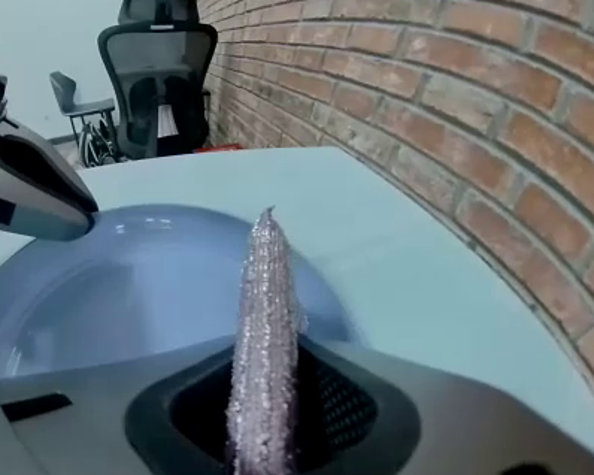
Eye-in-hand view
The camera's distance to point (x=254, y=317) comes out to 8.0 centimeters.
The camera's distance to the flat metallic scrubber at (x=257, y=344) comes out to 7.2 centimeters.
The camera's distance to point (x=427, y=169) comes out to 30.6 centimeters.
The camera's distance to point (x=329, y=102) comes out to 43.0 centimeters.
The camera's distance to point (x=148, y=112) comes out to 85.3 centimeters.
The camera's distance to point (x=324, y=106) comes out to 44.6 centimeters.
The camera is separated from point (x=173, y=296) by 14.1 centimeters.
